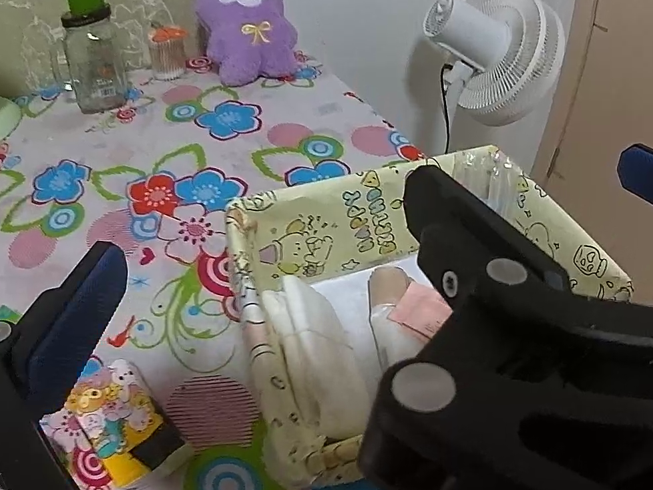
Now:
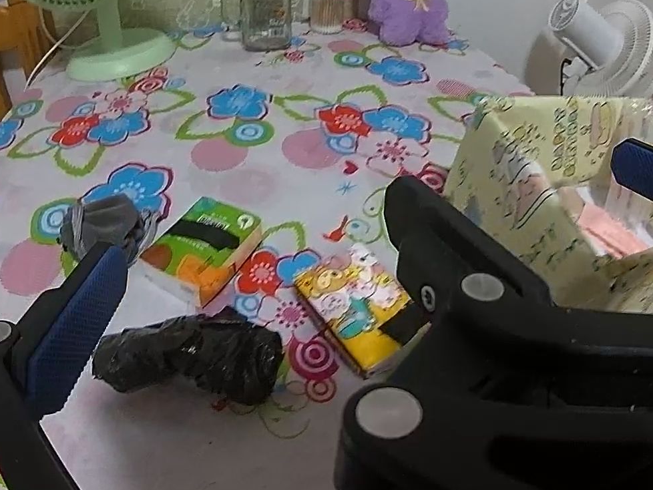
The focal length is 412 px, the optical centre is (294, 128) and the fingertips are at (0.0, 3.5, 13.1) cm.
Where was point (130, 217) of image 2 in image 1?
out of view
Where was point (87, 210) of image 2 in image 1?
out of view
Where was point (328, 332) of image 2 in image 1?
[94, 447]
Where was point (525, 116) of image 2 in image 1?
[297, 209]
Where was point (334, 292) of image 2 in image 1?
[92, 412]
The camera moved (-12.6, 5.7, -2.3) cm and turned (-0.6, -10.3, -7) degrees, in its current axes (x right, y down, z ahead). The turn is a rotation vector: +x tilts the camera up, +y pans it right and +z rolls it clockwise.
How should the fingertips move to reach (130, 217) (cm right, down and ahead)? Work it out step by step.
In image 1: out of view, so can't triangulate
Depth by eye ≈ 26.8 cm
Right of the camera ≈ -11.5 cm
Down from the camera ≈ 6.2 cm
From the fingertips = (right, down, depth) − fingertips = (-11.5, 6.2, 26.8) − (0.0, 3.5, 13.1) = (-11.5, 2.7, 13.7) cm
Would closing now pinch that exact spot? no
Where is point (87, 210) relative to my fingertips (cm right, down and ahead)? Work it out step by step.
In image 1: out of view, so can't triangulate
Depth by eye ≈ 26.0 cm
Right of the camera ≈ -14.6 cm
Down from the camera ≈ 5.8 cm
From the fingertips = (right, down, depth) − fingertips = (-14.6, 5.8, 26.0) − (0.0, 3.5, 13.1) = (-14.6, 2.3, 12.9) cm
Would closing now pinch that exact spot? no
